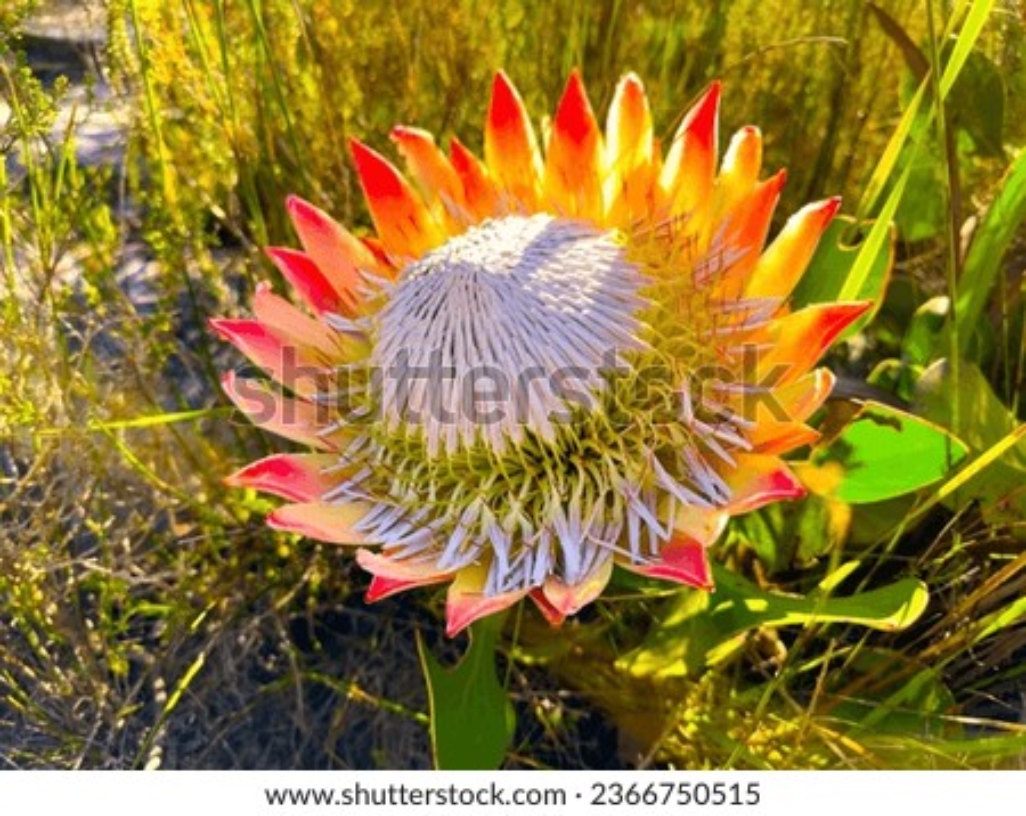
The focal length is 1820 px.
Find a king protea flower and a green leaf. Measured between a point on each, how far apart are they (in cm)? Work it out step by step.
King protea flower: at (539, 356), depth ~ 48.9 cm
Green leaf: at (758, 609), depth ~ 51.2 cm
Offset in the image plane ~ 9.4 cm
Depth offset = 51.2 - 48.9 = 2.3 cm
Distance = sqrt(offset in the image plane**2 + depth offset**2) = sqrt(9.4**2 + 2.3**2) = 9.7 cm
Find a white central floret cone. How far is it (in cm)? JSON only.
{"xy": [505, 331], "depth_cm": 49.1}
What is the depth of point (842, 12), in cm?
61.4
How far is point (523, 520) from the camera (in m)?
0.496
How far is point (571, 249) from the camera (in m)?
0.502
